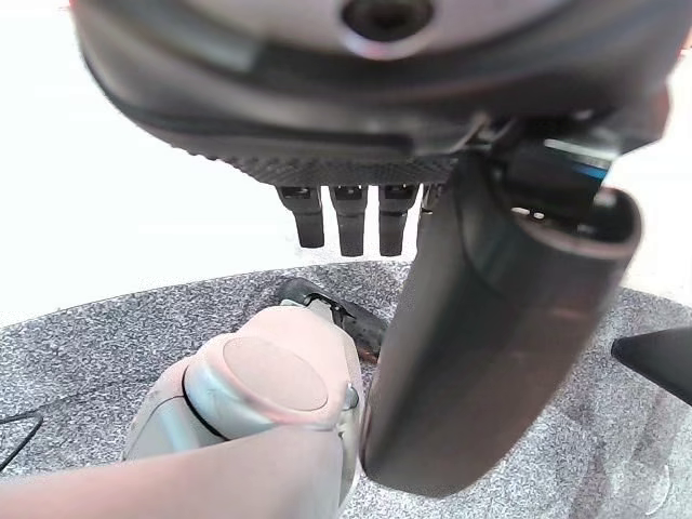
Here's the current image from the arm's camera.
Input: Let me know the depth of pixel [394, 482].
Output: 9.9 cm
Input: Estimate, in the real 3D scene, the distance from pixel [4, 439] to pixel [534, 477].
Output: 76.5 cm
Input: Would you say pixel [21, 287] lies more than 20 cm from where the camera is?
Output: yes
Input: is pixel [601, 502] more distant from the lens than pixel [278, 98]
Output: yes
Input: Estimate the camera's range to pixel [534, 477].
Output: 54.8 cm
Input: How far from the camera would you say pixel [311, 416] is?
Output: 14.1 cm
